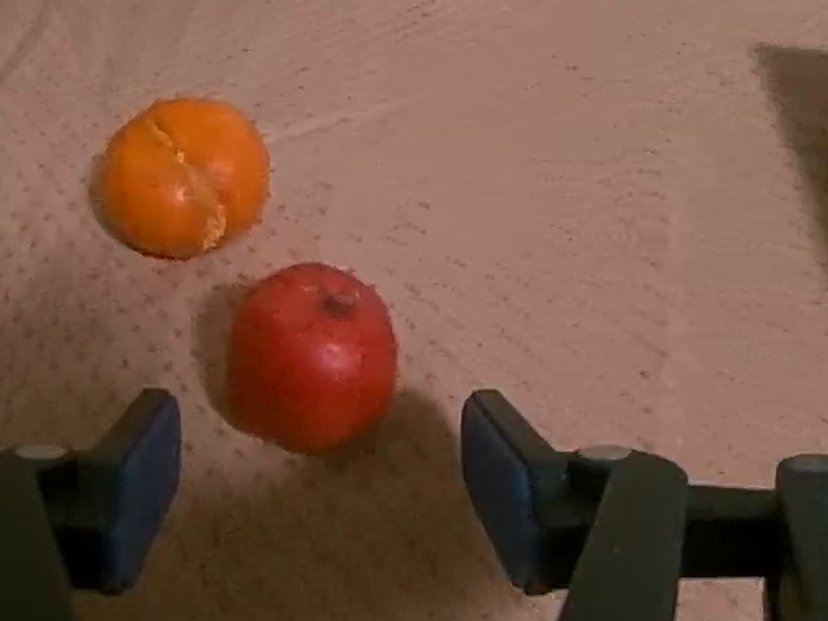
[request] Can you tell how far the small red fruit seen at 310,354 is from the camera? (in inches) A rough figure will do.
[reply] 7 inches
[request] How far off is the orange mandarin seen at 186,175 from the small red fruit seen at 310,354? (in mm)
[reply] 62 millimeters
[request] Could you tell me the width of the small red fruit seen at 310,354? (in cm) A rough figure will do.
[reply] 3 centimeters
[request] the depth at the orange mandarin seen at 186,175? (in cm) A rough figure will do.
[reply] 21 centimeters
